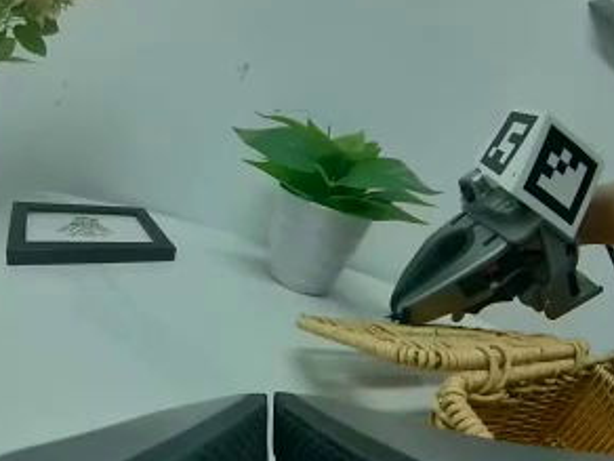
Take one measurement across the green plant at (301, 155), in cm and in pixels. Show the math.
True size: about 18.1 cm
Edge pixels: (237, 134), (418, 195)
Size in pixels = sqrt((418 - 237)^2 + (195 - 134)^2) = 191 px
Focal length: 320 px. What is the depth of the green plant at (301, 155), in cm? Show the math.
Depth = focal length * true size / size in pixels = 320 * 18.1 / 191 = 30.3 cm
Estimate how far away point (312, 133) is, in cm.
30.9
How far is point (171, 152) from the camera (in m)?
0.416
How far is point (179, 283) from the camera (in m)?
0.296
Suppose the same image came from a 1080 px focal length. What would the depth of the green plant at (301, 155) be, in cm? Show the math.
Depth = focal length * true size / size in pixels = 1080 * 18.1 / 191 = 102.3 cm
